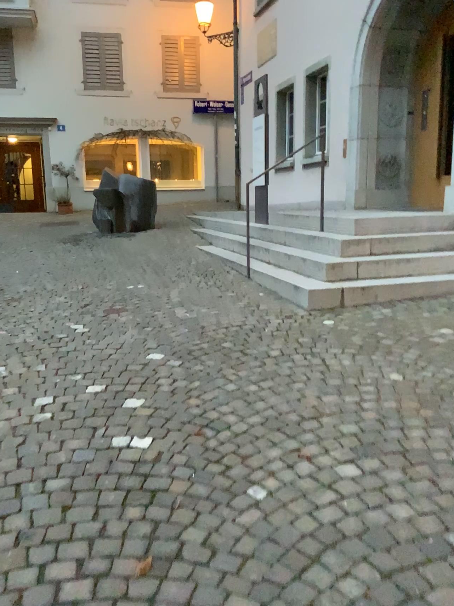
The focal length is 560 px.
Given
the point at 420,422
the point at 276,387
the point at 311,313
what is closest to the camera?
the point at 420,422

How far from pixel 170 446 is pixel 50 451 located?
54cm

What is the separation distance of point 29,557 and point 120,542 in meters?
0.30

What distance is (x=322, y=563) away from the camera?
185cm

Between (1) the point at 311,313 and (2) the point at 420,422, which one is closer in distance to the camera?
(2) the point at 420,422

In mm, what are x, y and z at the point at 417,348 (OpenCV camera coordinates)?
(1282, 303, 3796)

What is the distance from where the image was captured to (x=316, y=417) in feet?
9.36

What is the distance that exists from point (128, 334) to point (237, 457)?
195 centimetres

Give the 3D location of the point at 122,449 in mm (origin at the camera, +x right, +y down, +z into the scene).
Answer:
(-477, 668, 2574)

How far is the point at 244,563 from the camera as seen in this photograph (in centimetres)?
186

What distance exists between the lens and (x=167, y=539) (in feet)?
6.49

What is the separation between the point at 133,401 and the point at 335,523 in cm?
141

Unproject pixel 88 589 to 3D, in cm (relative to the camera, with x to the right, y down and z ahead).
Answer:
(-43, 89, 175)

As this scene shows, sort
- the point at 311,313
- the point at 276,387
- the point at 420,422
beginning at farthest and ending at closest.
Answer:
the point at 311,313 > the point at 276,387 > the point at 420,422

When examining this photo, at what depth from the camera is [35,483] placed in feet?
7.53

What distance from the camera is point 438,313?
4545 millimetres

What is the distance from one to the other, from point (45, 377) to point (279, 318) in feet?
6.28

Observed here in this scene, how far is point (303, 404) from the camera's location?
3.01 metres

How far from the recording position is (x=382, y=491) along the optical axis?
87.3 inches

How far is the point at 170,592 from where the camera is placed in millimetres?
1736

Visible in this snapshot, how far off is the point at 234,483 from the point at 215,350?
1.61 meters
